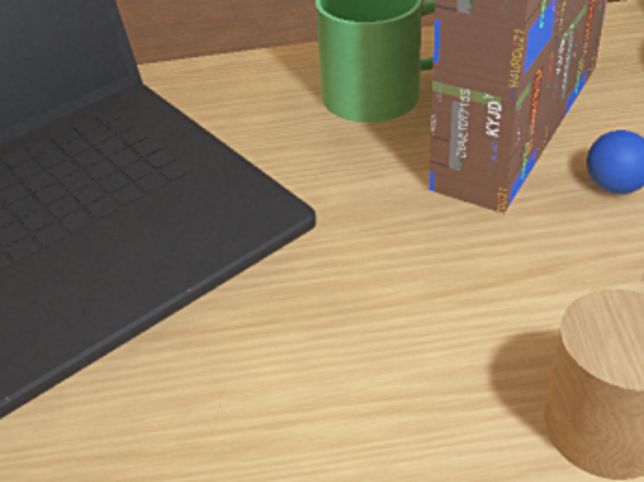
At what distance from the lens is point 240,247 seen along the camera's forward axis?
20.23 inches

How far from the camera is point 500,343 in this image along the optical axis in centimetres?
46.5

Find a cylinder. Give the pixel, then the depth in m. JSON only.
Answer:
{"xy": [618, 382], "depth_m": 0.361}

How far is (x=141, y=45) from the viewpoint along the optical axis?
2.031m

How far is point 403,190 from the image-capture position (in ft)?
1.852

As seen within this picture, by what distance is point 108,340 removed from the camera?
18.35 inches

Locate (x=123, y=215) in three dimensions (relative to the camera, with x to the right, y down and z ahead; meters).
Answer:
(-0.130, -0.016, 0.541)

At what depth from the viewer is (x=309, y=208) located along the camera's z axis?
537mm

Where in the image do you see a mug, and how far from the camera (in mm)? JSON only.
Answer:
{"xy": [372, 52], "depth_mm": 583}

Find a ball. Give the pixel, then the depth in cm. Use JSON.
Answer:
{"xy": [620, 162], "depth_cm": 52.2}

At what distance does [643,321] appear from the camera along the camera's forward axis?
385 millimetres

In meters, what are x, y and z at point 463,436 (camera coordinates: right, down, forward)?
(0.069, 0.096, 0.424)

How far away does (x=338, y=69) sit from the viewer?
0.601 meters
